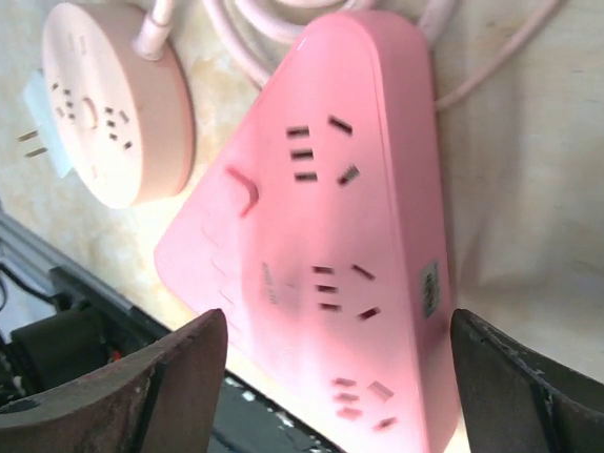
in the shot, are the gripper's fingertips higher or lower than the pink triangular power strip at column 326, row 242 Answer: In the shot, the gripper's fingertips appear lower than the pink triangular power strip at column 326, row 242.
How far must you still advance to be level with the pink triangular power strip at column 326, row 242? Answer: 0.8cm from the fingertips.
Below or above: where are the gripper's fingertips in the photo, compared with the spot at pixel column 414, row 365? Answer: In the photo, the gripper's fingertips are above the spot at pixel column 414, row 365.
